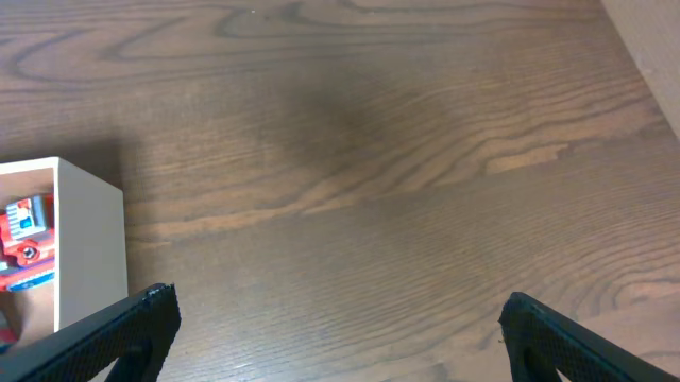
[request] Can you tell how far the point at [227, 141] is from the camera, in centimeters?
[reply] 39.7
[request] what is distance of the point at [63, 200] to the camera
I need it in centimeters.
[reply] 27.1
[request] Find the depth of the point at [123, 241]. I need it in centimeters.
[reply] 35.1
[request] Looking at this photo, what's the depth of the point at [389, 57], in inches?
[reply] 17.6
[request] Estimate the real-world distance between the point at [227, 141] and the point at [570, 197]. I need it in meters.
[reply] 0.411
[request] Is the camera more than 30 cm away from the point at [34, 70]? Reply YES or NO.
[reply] YES
